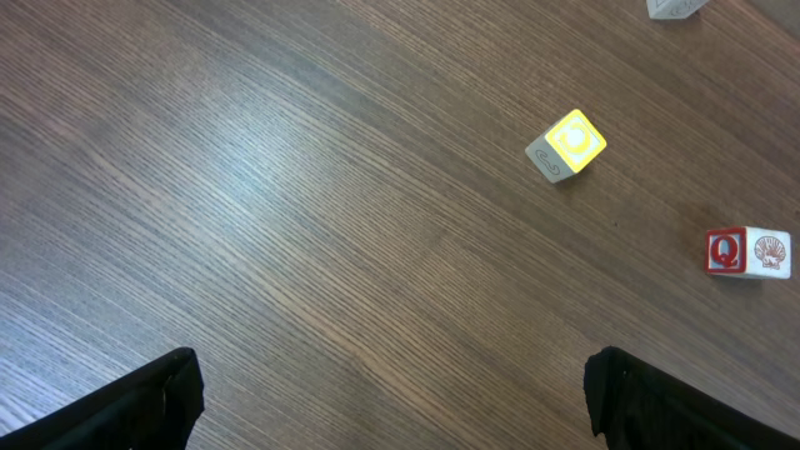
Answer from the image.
The approach depth from the fingertips to the pale wooden cube seen at (748, 251) is about 5.8 inches.
To bring the tool in line with the pale wooden cube seen at (748, 251), nudge it right.
